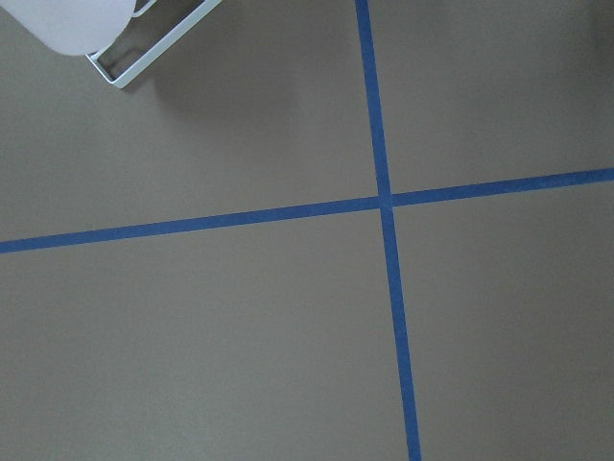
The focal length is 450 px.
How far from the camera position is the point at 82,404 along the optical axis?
1.274 feet

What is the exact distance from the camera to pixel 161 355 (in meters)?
0.380

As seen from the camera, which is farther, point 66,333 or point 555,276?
point 66,333

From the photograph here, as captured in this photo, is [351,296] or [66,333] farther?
[66,333]

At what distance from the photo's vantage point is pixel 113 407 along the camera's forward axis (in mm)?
386

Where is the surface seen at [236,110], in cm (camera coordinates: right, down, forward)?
(-5.8, -10.0, 36.6)

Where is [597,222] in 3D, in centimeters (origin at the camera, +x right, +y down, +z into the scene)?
(22.3, -0.8, 34.2)

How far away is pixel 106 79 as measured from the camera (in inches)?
14.16

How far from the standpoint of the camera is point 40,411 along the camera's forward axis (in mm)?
392

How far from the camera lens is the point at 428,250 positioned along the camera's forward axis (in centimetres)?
35.5

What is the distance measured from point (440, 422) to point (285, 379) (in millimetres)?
130

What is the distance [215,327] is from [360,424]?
14.4 centimetres

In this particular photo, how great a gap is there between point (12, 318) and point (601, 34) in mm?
536

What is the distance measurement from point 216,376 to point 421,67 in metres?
0.302

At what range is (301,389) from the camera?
0.369m

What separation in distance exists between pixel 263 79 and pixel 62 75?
0.568 ft

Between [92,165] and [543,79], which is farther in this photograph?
[92,165]

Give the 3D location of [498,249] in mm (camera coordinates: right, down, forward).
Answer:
(150, 13, 350)

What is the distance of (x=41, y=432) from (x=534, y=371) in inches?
16.61

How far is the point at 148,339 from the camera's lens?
1.247 feet

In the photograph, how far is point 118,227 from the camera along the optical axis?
1.242 ft
